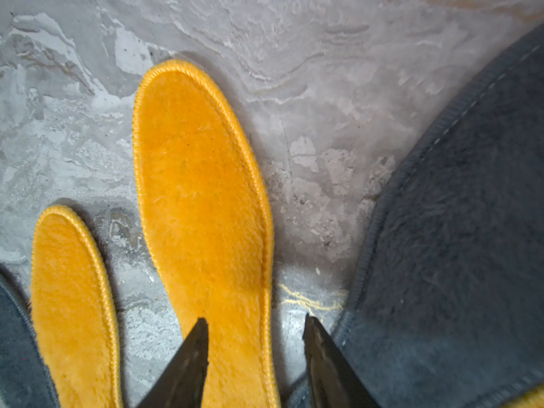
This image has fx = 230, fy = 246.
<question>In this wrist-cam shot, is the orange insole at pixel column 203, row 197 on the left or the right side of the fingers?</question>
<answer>Left</answer>
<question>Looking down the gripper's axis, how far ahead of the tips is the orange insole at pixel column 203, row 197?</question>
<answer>1.8 in</answer>
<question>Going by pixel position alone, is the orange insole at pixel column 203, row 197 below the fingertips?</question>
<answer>No</answer>
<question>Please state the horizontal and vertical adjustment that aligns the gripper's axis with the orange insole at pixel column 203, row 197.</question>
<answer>1.2 in to the left, 1.4 in up</answer>
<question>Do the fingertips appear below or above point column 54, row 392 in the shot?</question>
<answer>Above</answer>
